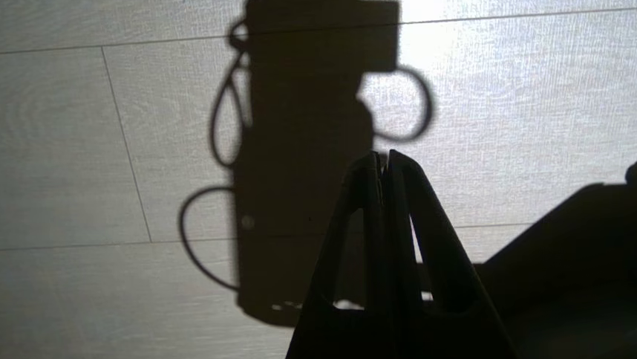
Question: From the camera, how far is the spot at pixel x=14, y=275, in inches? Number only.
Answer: 21.0

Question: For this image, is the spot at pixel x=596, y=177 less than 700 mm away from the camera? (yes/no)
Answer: yes

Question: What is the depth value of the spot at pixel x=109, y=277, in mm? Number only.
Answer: 523

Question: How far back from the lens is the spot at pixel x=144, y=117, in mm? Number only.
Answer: 449

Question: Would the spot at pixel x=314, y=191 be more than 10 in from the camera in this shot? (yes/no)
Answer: yes

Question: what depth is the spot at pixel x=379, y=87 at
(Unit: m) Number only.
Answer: 0.424

